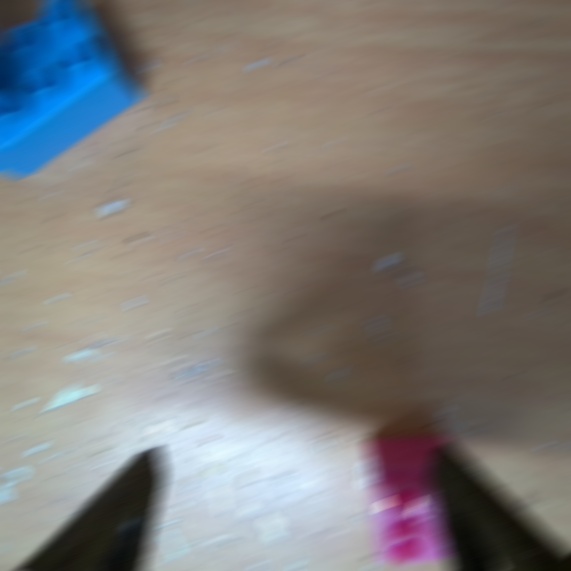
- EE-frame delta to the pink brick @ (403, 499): 4 cm to the right, 2 cm down, 0 cm forward.
